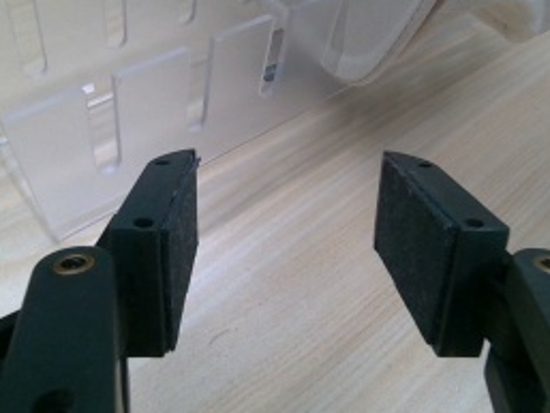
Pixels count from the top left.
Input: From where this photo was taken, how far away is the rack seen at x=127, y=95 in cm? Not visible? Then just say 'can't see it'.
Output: 15.1 centimetres
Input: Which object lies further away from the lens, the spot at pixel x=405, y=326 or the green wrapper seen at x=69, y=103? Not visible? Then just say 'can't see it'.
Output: can't see it
